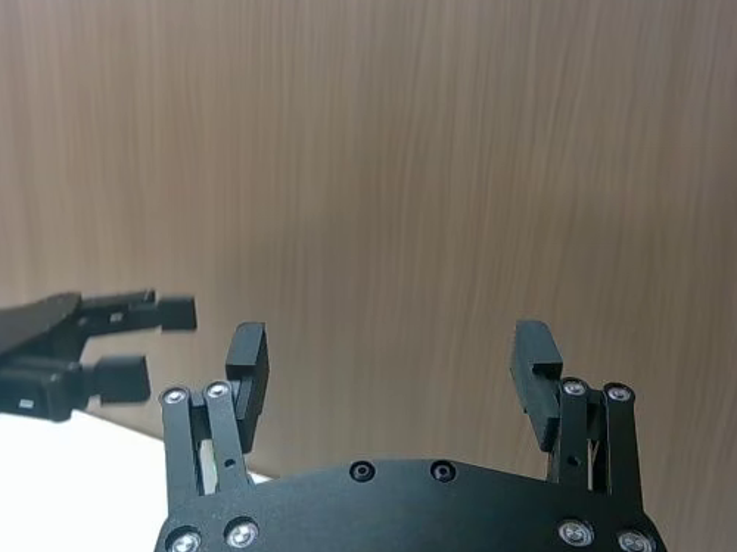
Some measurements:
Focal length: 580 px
i need the depth for the surface at (333, 211)
Use millimeters.
Answer:
438 mm
Please compute the straight-line distance between the surface at (712, 527) and the surface at (9, 321). Use millimeters.
Answer:
434 mm
How far is the surface at (712, 527) from me, looking through this camera in millimeters?
Answer:
382 mm
In terms of distance to the camera, which is greater: the surface at (403, 256) or the surface at (102, 492)?
Answer:
The surface at (102, 492)
I'd like to know which is nearer the camera: the surface at (316, 131) or the surface at (9, 321).
Answer:
The surface at (9, 321)
Is the surface at (235, 197) less than 700 mm out from the lens? Write 1 for yes and 0 for no.
Answer:
1
How far off is the surface at (333, 211) from the surface at (403, 256) in millimeters?
Answer:
64 mm
